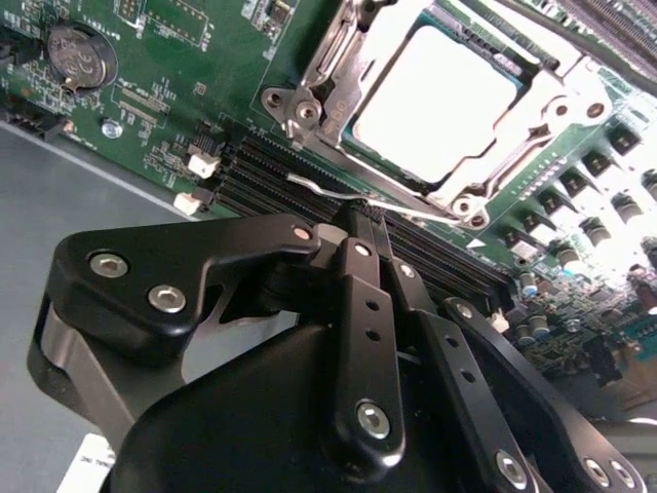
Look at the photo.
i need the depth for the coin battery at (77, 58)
14.0 centimeters
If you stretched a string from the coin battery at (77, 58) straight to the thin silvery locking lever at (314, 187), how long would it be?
9.5 centimeters
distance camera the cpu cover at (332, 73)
13.2 centimeters
